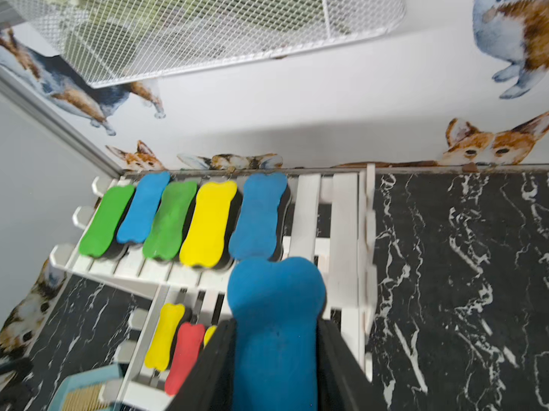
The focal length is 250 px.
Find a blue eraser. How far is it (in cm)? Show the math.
Position in the image: (135, 227)
Edge pixels: (129, 242), (158, 173)
Size in pixels = √((158 - 129)² + (242 - 173)²) = 75 px
Real size ≈ 6.7 cm
Distance = focal length · real size / size in pixels = 250 · 6.7 / 75 = 22.3 cm
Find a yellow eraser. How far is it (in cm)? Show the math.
Position in the image: (203, 251)
Edge pixels: (203, 267), (213, 182)
Size in pixels = √((213 - 203)² + (267 - 182)²) = 86 px
Real size ≈ 7.1 cm
Distance = focal length · real size / size in pixels = 250 · 7.1 / 86 = 20.6 cm
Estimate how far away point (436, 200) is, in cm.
46.2
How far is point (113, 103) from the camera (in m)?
0.571
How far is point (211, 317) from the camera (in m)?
0.341
